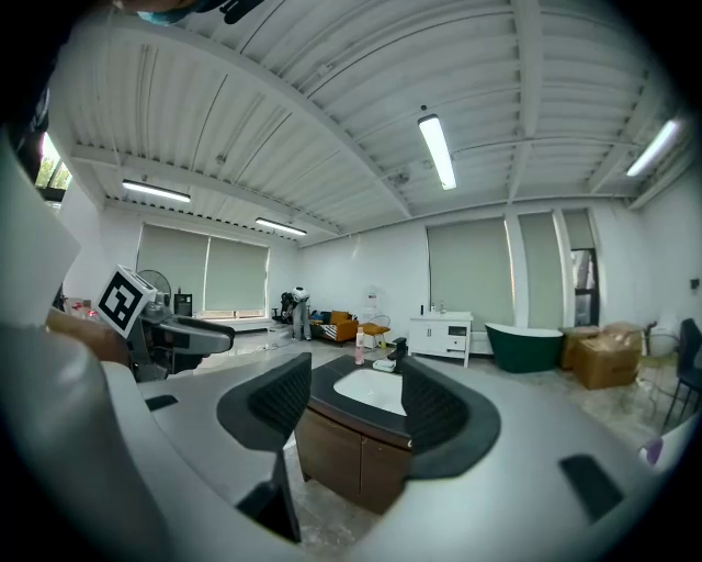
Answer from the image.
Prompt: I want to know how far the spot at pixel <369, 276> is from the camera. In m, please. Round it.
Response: 3.7 meters

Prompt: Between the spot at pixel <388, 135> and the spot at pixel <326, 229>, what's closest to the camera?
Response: the spot at pixel <388, 135>

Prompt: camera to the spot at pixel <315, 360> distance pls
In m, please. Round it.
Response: 2.6 meters

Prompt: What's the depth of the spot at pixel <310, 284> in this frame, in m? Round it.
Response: 4.9 meters

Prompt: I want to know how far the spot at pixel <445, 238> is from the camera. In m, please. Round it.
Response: 2.9 meters

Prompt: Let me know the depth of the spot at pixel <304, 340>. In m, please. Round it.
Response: 3.6 meters

